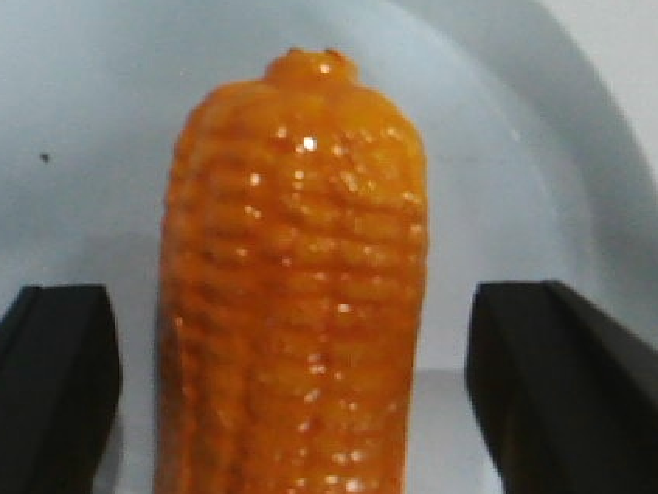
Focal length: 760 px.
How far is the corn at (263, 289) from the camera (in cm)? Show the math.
Real size ≈ 4.1 cm
Edge pixels: (161, 286), (423, 294)
Apparent size = √((423 − 161)² + (294 − 286)²) = 262 px
Distance = focal length × real size ÷ apparent size = 760 × 4.1 ÷ 262 = 11.9 cm
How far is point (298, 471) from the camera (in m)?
0.11
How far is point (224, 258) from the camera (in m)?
0.11
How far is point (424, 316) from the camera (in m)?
0.15
